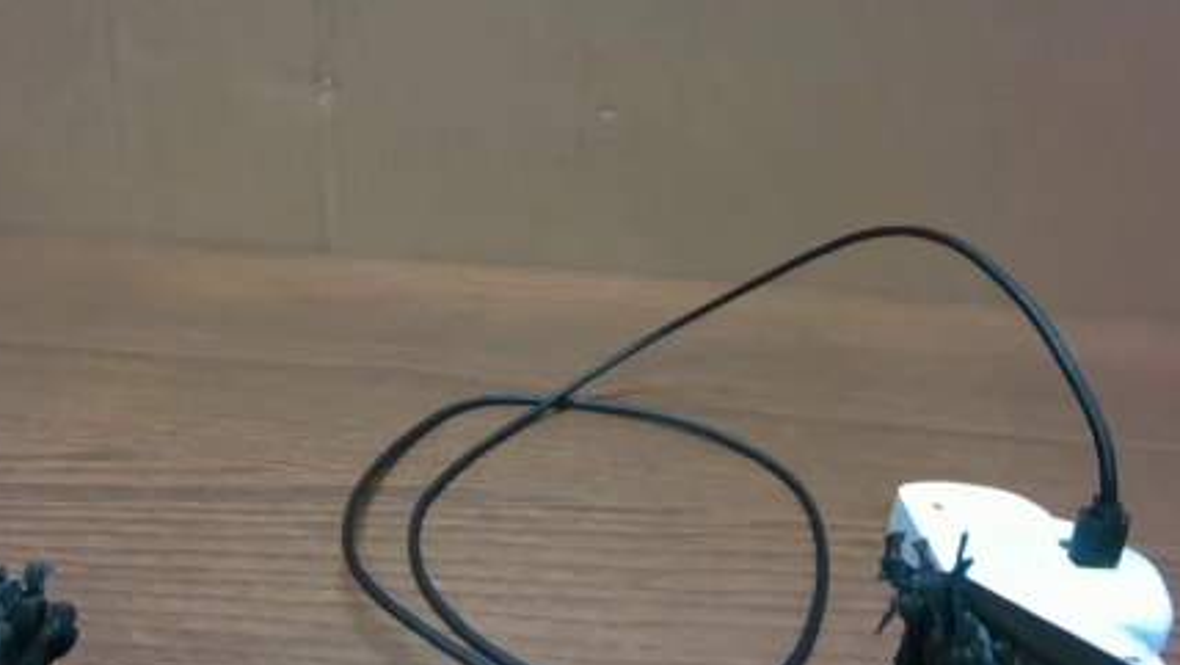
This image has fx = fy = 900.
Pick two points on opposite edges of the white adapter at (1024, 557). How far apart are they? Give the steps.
Actual span ≈ 10.3 cm
Endpoints: (896, 497), (1170, 627)
Span in pixels = √((1170 - 896)² + (627 - 497)²) = 303 px
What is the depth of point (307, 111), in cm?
61.4
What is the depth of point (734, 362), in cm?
51.7
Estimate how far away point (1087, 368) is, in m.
0.518
